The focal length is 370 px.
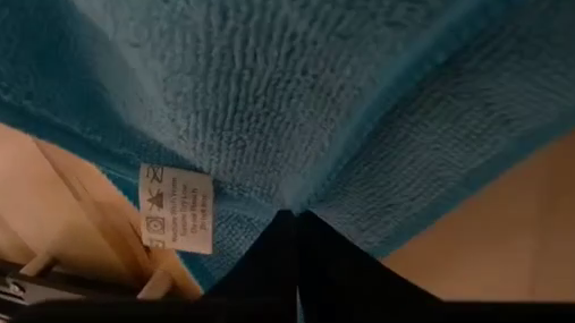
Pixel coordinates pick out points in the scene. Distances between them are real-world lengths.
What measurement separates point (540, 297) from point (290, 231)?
8.0cm

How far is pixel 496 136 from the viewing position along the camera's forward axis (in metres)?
0.082

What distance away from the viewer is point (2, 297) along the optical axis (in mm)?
265

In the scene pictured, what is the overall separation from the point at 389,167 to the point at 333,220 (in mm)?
26

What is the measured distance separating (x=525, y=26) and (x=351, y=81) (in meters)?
0.033

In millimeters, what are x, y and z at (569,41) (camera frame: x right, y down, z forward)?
(50, -21, 68)

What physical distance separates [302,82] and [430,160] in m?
0.036

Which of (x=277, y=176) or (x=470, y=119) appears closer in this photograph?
(x=470, y=119)

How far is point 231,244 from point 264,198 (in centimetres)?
2.7

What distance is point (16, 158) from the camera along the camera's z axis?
0.170 metres

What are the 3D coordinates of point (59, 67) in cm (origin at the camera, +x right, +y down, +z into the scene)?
(-5.9, -2.4, 9.2)

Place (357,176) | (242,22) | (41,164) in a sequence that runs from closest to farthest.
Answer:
(242,22) < (357,176) < (41,164)

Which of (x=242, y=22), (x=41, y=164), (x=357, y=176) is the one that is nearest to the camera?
(x=242, y=22)

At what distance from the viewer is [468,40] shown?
0.072m

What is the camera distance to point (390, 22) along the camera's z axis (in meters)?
0.073

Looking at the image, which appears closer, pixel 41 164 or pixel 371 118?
pixel 371 118

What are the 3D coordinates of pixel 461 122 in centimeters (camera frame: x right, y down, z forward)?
(3.8, -0.8, 8.3)

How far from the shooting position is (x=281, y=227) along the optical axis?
0.090 meters

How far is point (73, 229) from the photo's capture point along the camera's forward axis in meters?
0.194

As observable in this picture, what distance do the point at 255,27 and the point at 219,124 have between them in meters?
0.028

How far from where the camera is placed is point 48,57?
0.090m

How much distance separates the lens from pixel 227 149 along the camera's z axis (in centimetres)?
10.1
